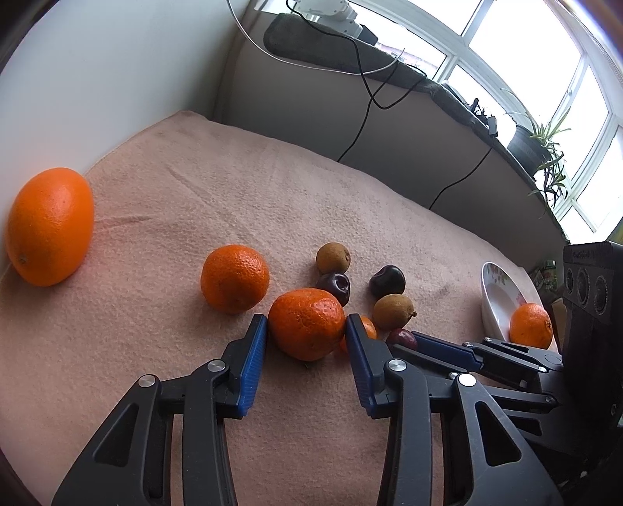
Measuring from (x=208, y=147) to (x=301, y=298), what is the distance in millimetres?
200

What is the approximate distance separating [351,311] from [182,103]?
0.336 meters

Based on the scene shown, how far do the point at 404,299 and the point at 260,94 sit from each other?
16.04 inches

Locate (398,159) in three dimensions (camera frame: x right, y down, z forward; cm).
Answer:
(17.9, -19.4, 41.6)

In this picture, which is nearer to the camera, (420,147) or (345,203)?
(345,203)

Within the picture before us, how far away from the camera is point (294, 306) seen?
0.366 feet

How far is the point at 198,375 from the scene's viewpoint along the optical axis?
7.1 cm

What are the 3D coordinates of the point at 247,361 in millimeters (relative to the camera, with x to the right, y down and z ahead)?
(-22, 38, 82)

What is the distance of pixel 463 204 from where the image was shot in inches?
18.52

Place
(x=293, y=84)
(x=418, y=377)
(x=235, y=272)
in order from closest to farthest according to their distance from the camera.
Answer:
(x=418, y=377) < (x=235, y=272) < (x=293, y=84)

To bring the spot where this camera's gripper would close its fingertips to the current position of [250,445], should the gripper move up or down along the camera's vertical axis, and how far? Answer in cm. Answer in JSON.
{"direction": "down", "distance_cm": 5.1}

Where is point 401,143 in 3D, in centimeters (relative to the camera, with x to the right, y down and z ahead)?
(17.9, -21.9, 39.2)

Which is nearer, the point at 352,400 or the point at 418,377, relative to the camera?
the point at 418,377

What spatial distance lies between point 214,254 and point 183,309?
1.42 inches

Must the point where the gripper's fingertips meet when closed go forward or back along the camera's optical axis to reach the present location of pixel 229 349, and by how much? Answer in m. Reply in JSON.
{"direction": "back", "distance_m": 0.041}

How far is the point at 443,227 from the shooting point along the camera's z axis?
324 millimetres

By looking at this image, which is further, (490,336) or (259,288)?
(490,336)

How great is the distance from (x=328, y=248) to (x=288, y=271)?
31 millimetres

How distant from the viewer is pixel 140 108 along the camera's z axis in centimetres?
16.6

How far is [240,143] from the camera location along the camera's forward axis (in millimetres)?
247

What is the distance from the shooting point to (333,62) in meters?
0.300

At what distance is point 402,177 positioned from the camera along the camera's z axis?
0.442 m

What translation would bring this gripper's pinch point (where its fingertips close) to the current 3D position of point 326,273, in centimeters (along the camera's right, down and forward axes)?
(1.3, -2.5, 2.9)

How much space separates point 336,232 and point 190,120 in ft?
0.768

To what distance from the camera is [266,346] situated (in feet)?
0.382

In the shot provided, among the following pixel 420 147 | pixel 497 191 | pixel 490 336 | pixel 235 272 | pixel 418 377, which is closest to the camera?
pixel 418 377

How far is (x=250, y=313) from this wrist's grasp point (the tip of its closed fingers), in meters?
0.032
